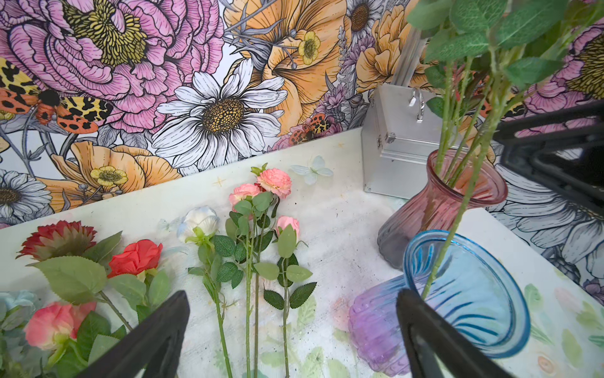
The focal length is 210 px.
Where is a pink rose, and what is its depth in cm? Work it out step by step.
Pixel: (55, 322)
Opposite edges: (52, 303), (69, 337)
Span in pixels = √((69 - 52)² + (337 - 303)²) = 38 px
Real span ≈ 5.4 cm
Distance = focal length × real span / span in pixels = 210 × 5.4 / 38 = 29.8 cm
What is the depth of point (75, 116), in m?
0.385
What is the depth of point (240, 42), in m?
0.433
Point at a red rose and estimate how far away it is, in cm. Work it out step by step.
Pixel: (139, 257)
Opposite edges: (129, 244), (139, 273)
Span in pixels = √((139 - 129)² + (273 - 244)²) = 31 px
Real span ≈ 5.2 cm
Distance = focal length × real span / span in pixels = 210 × 5.2 / 31 = 35.2 cm
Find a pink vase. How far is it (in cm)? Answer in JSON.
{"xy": [428, 211], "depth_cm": 33.2}
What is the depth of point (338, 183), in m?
0.569
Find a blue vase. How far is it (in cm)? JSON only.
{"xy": [475, 294], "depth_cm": 21.0}
